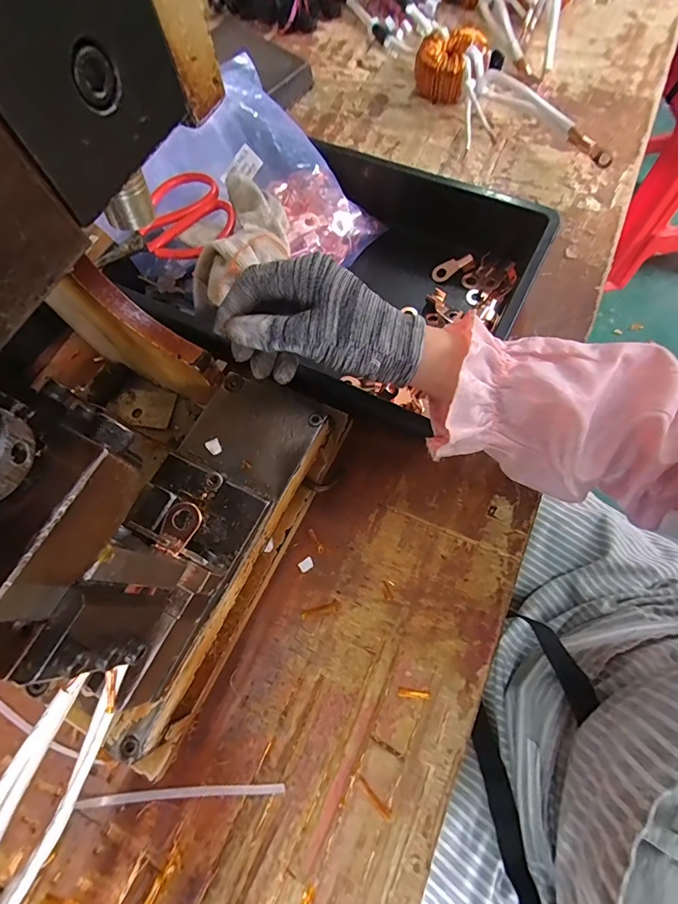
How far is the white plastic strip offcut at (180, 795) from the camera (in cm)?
30.9
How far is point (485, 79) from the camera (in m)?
0.48
